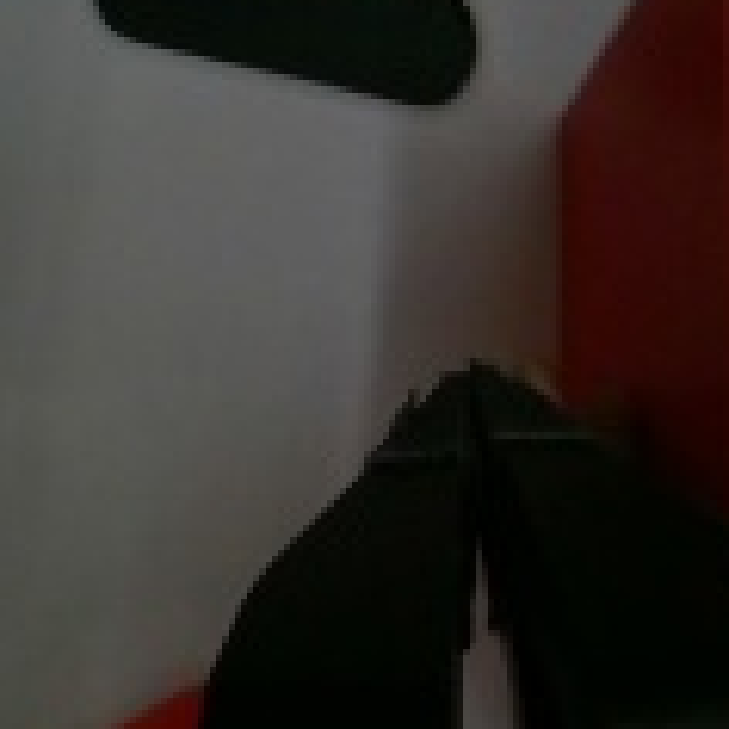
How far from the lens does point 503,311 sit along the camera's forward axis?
216 millimetres

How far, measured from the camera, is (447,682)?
0.248ft

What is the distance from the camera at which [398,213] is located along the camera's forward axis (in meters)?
0.21

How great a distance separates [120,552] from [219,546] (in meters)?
0.02

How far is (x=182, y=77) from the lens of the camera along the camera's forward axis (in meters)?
0.21

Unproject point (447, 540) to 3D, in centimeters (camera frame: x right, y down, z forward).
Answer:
(0.8, 1.3, 9.6)

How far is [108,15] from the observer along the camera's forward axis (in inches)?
8.41

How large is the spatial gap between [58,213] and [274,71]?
52mm

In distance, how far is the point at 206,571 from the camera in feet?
0.67

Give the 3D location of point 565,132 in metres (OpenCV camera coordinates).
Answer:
(0.046, -0.040, 0.217)

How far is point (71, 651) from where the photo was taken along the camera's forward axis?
20.1cm

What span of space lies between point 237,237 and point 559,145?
7.5 centimetres

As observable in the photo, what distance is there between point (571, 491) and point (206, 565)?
0.12 m

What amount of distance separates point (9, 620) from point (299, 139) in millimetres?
96

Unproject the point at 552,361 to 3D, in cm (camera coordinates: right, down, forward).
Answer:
(4.2, -0.1, 21.6)

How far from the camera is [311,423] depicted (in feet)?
0.69

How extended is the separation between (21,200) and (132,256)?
0.03 m

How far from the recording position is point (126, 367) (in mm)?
207
